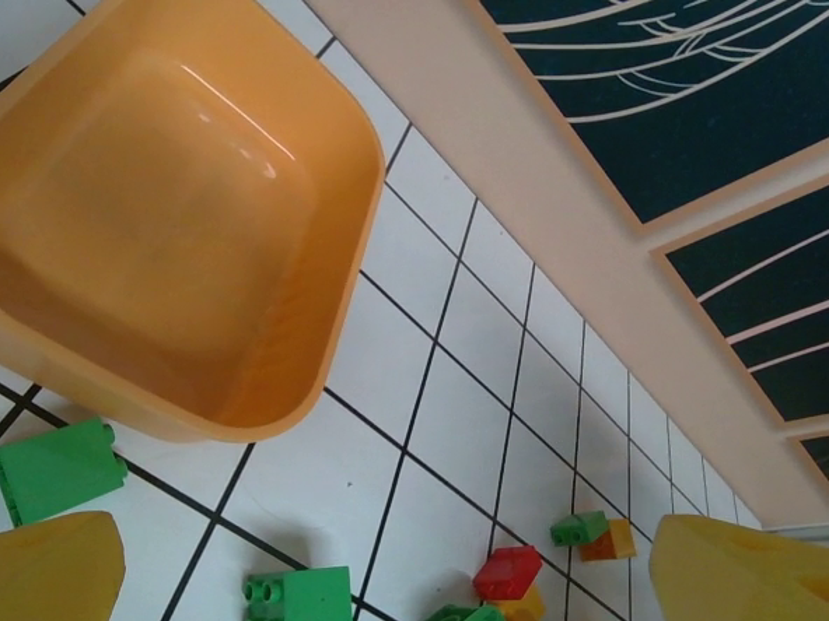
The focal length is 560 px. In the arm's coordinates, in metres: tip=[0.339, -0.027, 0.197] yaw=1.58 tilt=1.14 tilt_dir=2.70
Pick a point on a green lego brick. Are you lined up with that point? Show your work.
Green lego brick: at (298, 609)
Going straight down, the gripper lands at: (53, 592)
Error right in the image ≈ 0.094 m
Error up in the image ≈ -0.004 m
Image right, in the arm's axes = (cos(yaw), sin(yaw)) = (cos(1.58), sin(1.58)) = (-0.009, 1.000)
Image up, in the arm's axes = (-sin(yaw), cos(yaw)) = (-1.000, -0.009)
Move = error right × image right + error up × image up = 0.094 × (-0.009, 1.000) + (-0.004) × (-1.000, -0.009) = (0.003, 0.094) m
New position = tip + move = (0.339, -0.027) + (0.003, 0.094) = (0.342, 0.067) m
Distance to move = √(0.003² + 0.094²) = 0.094 m
Lined up (within 0.02 m)? 0.094 ≥ 0.02, so no
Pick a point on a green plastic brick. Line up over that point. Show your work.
Green plastic brick: at (579, 530)
Going straight down, the gripper lands at: (53, 592)
Error right in the image ≈ 0.367 m
Error up in the image ≈ 0.061 m
Image right, in the arm's axes = (cos(yaw), sin(yaw)) = (cos(1.58), sin(1.58)) = (-0.009, 1.000)
Image up, in the arm's axes = (-sin(yaw), cos(yaw)) = (-1.000, -0.009)
Move = error right × image right + error up × image up = 0.367 × (-0.009, 1.000) + 0.061 × (-1.000, -0.009) = (-0.064, 0.366) m
New position = tip + move = (0.339, -0.027) + (-0.064, 0.366) = (0.275, 0.339) m
Distance to move = √((-0.064)² + 0.366²) = 0.372 m
Lined up already (within 0.02 m)? 0.372 ≥ 0.02, so no
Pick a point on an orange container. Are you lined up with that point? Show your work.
Orange container: at (154, 209)
Going straight down, the gripper lands at: (53, 592)
Error right in the image ≈ 0.000 m
Error up in the image ≈ 0.188 m
Image right, in the arm's axes = (cos(yaw), sin(yaw)) = (cos(1.58), sin(1.58)) = (-0.009, 1.000)
Image up, in the arm's axes = (-sin(yaw), cos(yaw)) = (-1.000, -0.009)
Move = error right × image right + error up × image up = 0.000 × (-0.009, 1.000) + 0.188 × (-1.000, -0.009) = (-0.188, -0.002) m
New position = tip + move = (0.339, -0.027) + (-0.188, -0.002) = (0.151, -0.029) m
Distance to move = √((-0.188)² + (-0.002)²) = 0.188 m
Lined up (within 0.02 m)? 0.188 ≥ 0.02, so no
